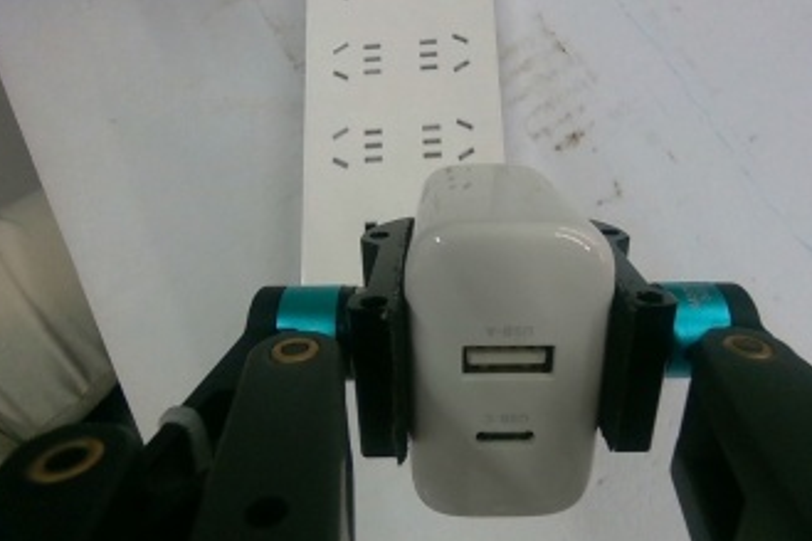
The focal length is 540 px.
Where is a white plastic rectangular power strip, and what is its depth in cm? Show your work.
Position in the image: (401, 53)
Edge pixels: (304, 140), (502, 140)
Size in pixels = 502 - 304 = 198 px
Physical size ~ 8.5 cm
Depth = focal length * physical size / size in pixels = 540 * 8.5 / 198 = 23.2 cm
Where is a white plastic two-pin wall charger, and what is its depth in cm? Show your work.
Position in the image: (509, 260)
Edge pixels: (413, 340), (603, 340)
Size in pixels = 603 - 413 = 190 px
Physical size ~ 3.2 cm
Depth = focal length * physical size / size in pixels = 540 * 3.2 / 190 = 9.1 cm
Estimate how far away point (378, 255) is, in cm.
10.2
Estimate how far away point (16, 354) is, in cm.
39.9
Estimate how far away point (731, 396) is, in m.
0.066
